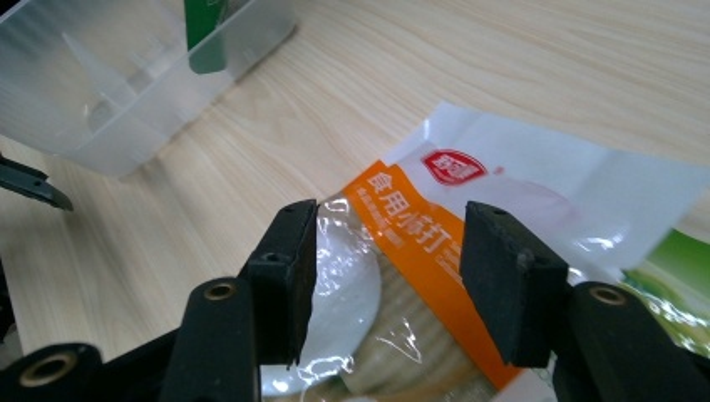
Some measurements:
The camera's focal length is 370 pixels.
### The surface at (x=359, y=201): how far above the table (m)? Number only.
0.026

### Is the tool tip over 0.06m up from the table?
yes

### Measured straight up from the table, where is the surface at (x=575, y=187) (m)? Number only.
0.000

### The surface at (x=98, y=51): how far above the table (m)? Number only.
0.038

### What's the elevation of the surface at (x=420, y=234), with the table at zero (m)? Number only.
0.035

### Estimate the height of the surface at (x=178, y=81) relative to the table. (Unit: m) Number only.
0.041

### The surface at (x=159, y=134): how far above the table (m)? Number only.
0.016

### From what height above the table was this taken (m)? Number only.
0.200

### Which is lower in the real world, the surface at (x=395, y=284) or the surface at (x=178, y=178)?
surface at (x=178, y=178)

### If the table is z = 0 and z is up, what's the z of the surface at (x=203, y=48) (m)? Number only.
0.049

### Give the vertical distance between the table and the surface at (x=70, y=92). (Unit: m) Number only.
0.027

